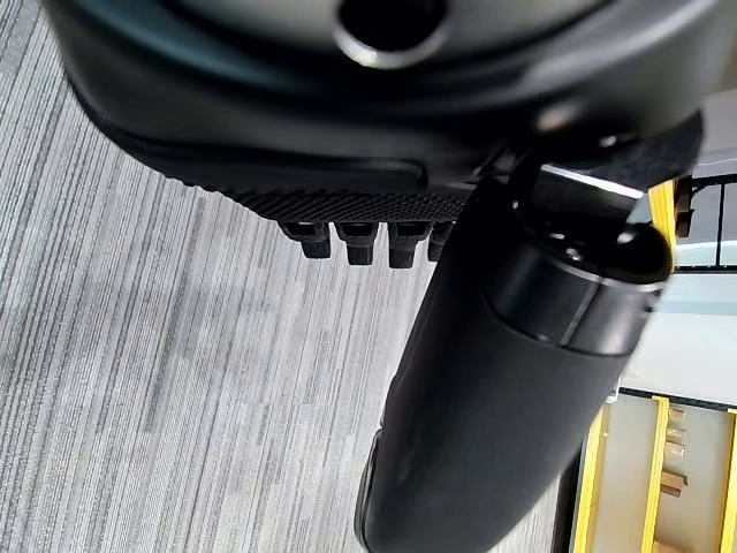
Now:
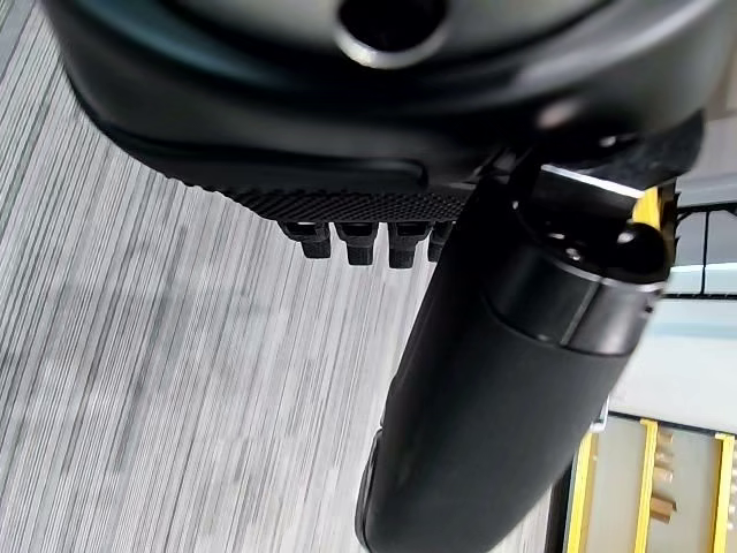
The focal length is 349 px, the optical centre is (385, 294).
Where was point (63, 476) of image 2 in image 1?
[99, 433]
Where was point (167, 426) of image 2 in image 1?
[194, 390]
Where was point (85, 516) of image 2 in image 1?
[120, 471]
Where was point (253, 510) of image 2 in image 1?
[276, 471]
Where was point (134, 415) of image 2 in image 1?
[162, 378]
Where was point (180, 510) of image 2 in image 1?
[208, 469]
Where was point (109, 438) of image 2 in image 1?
[141, 399]
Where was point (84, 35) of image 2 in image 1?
on the gripper
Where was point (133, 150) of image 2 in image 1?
on the gripper
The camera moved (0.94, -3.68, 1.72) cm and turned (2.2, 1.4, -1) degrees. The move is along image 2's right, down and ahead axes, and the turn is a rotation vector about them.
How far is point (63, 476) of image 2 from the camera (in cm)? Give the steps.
Match in image 1: (99, 433)
Lens distortion: small
With the camera's turn undone = (99, 433) rotated by (-2.2, -1.4, 1) degrees = (77, 447)
Disparity in y = 447 − 476 = -29 px
Pixels from centre = 447 − 294 = 153 px
Depth = (focal length × move down − pixels from centre × move ahead) / disparity = (349 × (-3.68) − 153 × 1.72) / (-29) = (-1284.32 − 263.16) / (-29) = -1547.48 / (-29) = 53.4 cm
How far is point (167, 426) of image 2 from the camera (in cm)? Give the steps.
Match in image 1: (194, 390)
Lens distortion: small
With the camera's turn undone = (194, 390) rotated by (-2.2, -1.4, 1) degrees = (179, 403)
Disparity in y = 403 − 426 = -23 px
Pixels from centre = 403 − 294 = 109 px
Depth = (focal length × move down − pixels from centre × move ahead) / disparity = (349 × (-3.68) − 109 × 1.72) / (-23) = (-1284.32 − 187.48) / (-23) = -1471.8 / (-23) = 64.0 cm
